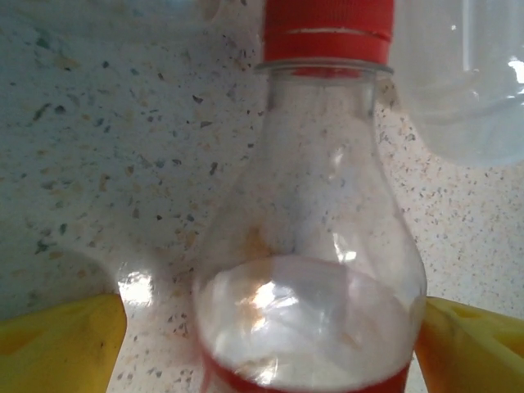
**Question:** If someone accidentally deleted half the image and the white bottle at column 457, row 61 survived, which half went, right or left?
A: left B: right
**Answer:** A

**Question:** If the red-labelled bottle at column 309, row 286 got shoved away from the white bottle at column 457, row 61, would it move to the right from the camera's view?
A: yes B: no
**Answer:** B

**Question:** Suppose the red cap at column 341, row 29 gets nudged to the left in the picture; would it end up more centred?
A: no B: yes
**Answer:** B

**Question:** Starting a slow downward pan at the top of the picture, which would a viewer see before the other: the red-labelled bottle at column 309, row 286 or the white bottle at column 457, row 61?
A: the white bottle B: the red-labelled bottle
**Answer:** A

